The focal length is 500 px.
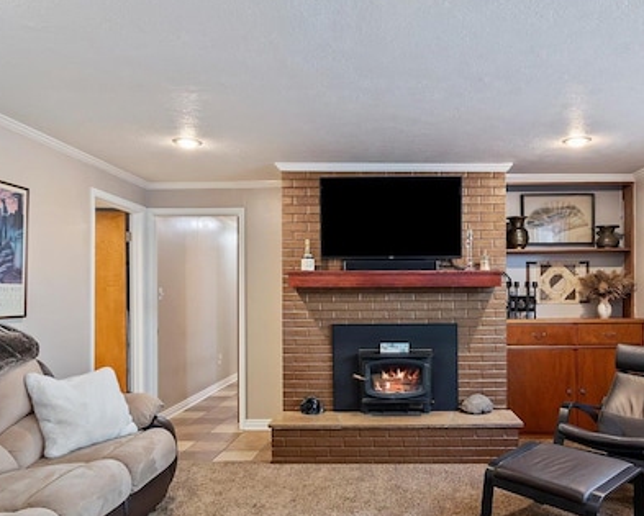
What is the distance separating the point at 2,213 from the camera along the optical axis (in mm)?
3399

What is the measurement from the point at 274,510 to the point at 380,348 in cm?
162

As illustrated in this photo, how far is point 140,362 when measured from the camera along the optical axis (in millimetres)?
5076

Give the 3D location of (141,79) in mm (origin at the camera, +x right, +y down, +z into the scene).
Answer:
(-872, -879, 2712)

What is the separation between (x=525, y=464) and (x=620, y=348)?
148cm

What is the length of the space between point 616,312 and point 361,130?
10.1 feet

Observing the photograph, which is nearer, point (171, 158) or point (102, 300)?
point (171, 158)

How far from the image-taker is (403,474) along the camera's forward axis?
3.50 m

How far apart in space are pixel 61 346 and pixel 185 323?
7.13ft

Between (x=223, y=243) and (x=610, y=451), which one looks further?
(x=223, y=243)

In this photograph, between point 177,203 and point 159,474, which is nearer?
point 159,474

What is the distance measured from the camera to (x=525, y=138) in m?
3.43

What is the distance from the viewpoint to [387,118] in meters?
3.17

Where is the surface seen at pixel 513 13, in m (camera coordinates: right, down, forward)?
(0.74, -0.93, 1.88)

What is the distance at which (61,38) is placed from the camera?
232 cm

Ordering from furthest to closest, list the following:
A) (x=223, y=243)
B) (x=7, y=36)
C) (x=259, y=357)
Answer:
(x=223, y=243), (x=259, y=357), (x=7, y=36)

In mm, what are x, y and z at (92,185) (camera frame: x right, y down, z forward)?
(-1804, -558, 4372)

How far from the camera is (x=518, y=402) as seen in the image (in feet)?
13.7

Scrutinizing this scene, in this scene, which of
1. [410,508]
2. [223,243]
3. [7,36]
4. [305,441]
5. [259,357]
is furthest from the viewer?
[223,243]

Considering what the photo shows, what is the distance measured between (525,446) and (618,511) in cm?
66

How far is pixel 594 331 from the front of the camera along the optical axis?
160 inches

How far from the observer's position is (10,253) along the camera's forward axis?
346cm

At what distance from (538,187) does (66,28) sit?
13.0 feet
